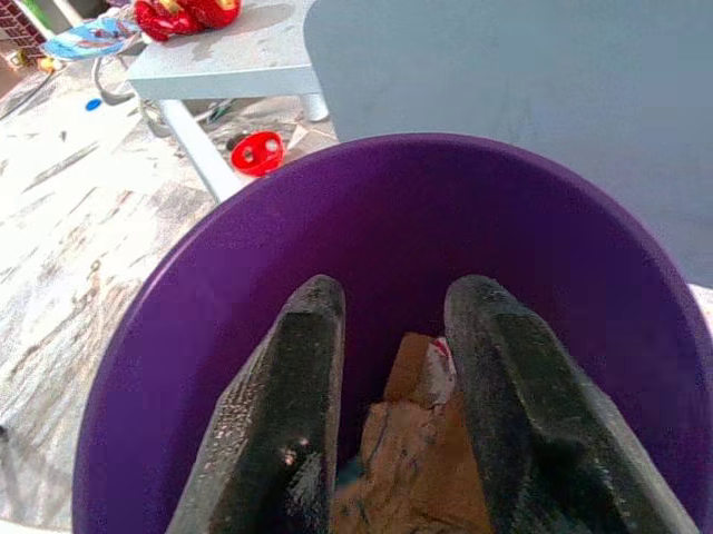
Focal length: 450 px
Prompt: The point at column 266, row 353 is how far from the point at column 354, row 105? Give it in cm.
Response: 34.2 centimetres

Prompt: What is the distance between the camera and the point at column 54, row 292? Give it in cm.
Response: 129.1 centimetres

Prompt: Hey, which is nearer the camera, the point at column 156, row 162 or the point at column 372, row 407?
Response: The point at column 372, row 407

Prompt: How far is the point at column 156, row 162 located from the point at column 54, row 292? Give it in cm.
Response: 50.8 centimetres

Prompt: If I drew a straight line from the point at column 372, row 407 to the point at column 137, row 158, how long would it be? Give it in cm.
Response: 145.4 centimetres

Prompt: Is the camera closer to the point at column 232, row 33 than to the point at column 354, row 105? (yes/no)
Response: No

